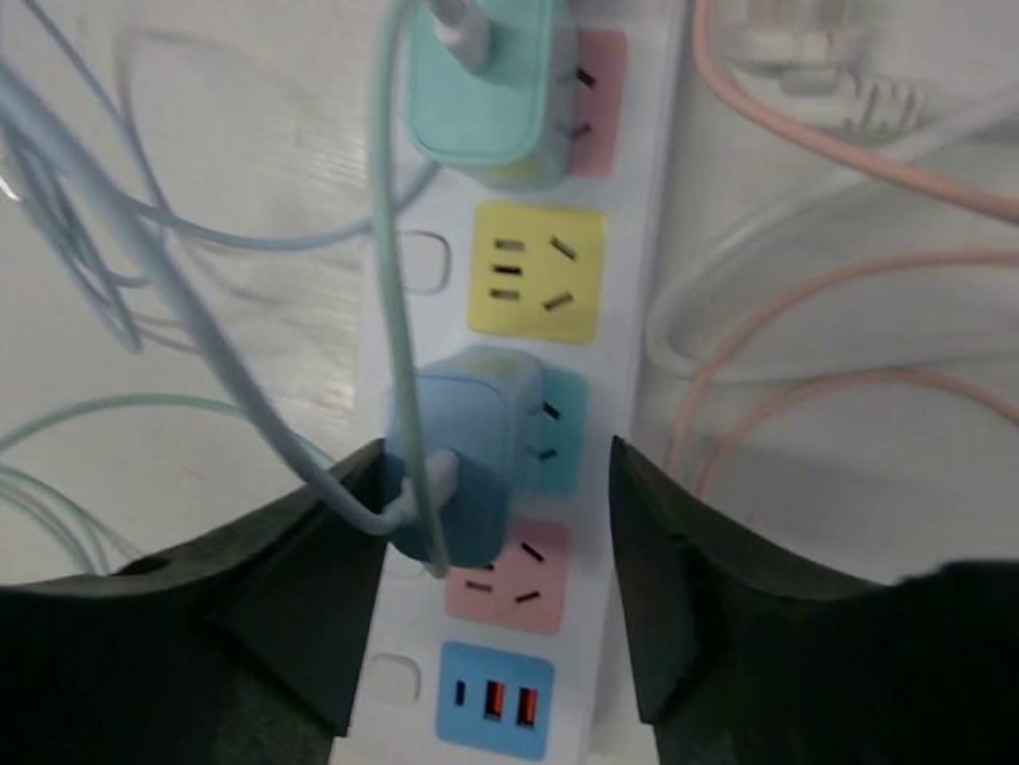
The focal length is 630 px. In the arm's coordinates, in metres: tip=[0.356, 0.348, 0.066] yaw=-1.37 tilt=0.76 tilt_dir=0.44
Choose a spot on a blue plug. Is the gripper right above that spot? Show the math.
Blue plug: at (475, 455)
Where the gripper would land: (499, 456)
Error right in the image ~ -0.001 m
Error up in the image ~ 0.005 m
Image right, in the arm's axes = (cos(yaw), sin(yaw)) = (cos(-1.37), sin(-1.37)) = (0.199, -0.980)
Image up, in the arm's axes = (-sin(yaw), cos(yaw)) = (0.980, 0.199)
Move = error right * image right + error up * image up = -0.001 * (0.199, -0.980) + 0.005 * (0.980, 0.199) = (0.005, 0.002) m
Target = tip + move = (0.356, 0.348) + (0.005, 0.002) = (0.361, 0.350) m
Length of the move = sqrt(0.005**2 + 0.002**2) = 0.005 m
Lined up (within 0.02 m)? 0.005 < 0.02, so yes
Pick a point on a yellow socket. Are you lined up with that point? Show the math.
Yellow socket: at (542, 276)
Where the gripper would land: (499, 456)
Error right in the image ~ 0.002 m
Error up in the image ~ 0.042 m
Image right, in the arm's axes = (cos(yaw), sin(yaw)) = (cos(-1.37), sin(-1.37)) = (0.199, -0.980)
Image up, in the arm's axes = (-sin(yaw), cos(yaw)) = (0.980, 0.199)
Move = error right * image right + error up * image up = 0.002 * (0.199, -0.980) + 0.042 * (0.980, 0.199) = (0.042, 0.006) m
Target = tip + move = (0.356, 0.348) + (0.042, 0.006) = (0.398, 0.354) m
Length of the move = sqrt(0.042**2 + 0.006**2) = 0.042 m
Lined up (within 0.02 m)? 0.042 >= 0.02, so no
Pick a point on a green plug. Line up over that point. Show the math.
Green plug: at (481, 82)
Where the gripper would land: (499, 456)
Error right in the image ~ -0.002 m
Error up in the image ~ 0.082 m
Image right, in the arm's axes = (cos(yaw), sin(yaw)) = (cos(-1.37), sin(-1.37)) = (0.199, -0.980)
Image up, in the arm's axes = (-sin(yaw), cos(yaw)) = (0.980, 0.199)
Move = error right * image right + error up * image up = -0.002 * (0.199, -0.980) + 0.082 * (0.980, 0.199) = (0.080, 0.018) m
Target = tip + move = (0.356, 0.348) + (0.080, 0.018) = (0.436, 0.366) m
Length of the move = sqrt(0.080**2 + 0.018**2) = 0.082 m
Lined up already (within 0.02 m)? 0.082 >= 0.02, so no
